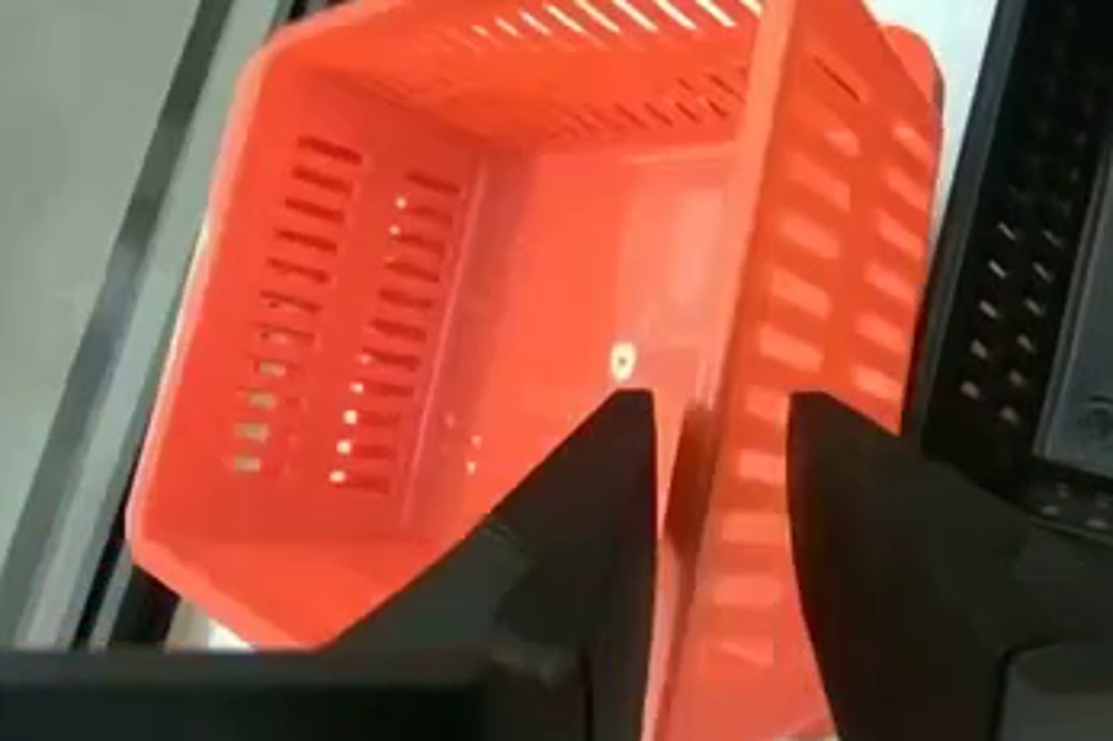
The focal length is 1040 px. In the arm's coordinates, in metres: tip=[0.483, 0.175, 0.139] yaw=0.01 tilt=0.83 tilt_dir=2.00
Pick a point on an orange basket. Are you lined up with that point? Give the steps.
Orange basket: pixel (572, 190)
Where the gripper would land if it went straight down: (751, 450)
Error right in the image ≈ -0.066 m
Error up in the image ≈ 0.083 m
Image right, in the arm's axes = (cos(yaw), sin(yaw)) = (cos(0.01), sin(0.01)) = (1.000, 0.010)
Image up, in the arm's axes = (-sin(yaw), cos(yaw)) = (-0.010, 1.000)
Move = error right × image right + error up × image up = -0.066 × (1.000, 0.010) + 0.083 × (-0.010, 1.000) = (-0.067, 0.082) m
Goal = tip + move = (0.483, 0.175) + (-0.067, 0.082) = (0.416, 0.257) m
Distance to move = √((-0.067)² + 0.082²) = 0.106 m
Lined up (within 0.02 m)? 0.106 ≥ 0.02, so no
